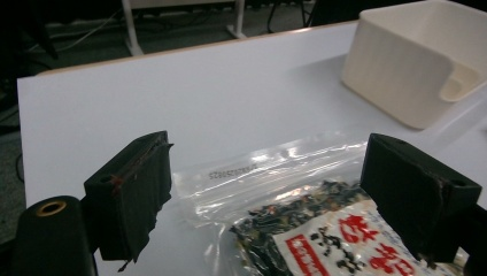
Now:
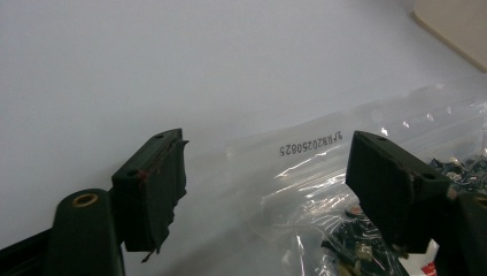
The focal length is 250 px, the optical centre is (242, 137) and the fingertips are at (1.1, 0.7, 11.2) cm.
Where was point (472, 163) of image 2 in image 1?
[350, 183]
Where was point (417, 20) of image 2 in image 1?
[346, 86]
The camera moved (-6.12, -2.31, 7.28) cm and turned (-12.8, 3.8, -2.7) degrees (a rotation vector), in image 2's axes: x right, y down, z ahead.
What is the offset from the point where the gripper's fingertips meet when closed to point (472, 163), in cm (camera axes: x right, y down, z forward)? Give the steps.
In image 1: (350, 183)
Lens distortion: small
Without the rotation = (350, 183) rotated by (12.8, -3.8, 2.7) degrees = (328, 131)
Disparity in x = 328 - 472 = -144 px
Pixels from centre = 328 - 242 = 86 px
Depth = (focal length * move right - pixels from centre * move ahead) / disparity = (250 * (-6.12) - 86 * 7.28) / (-144) = (-1530 - 626.08) / (-144) = -2156.08 / (-144) = 15.0 cm
Right of the camera ~ 14.0 cm
Down from the camera ~ 1.6 cm
Offset = (right, down, depth) - fingertips = (14.0, 1.6, 15.0) - (1.1, 0.7, 11.2) = (12.9, 0.9, 3.8) cm
If I closed now, would that point be between the fingertips? no
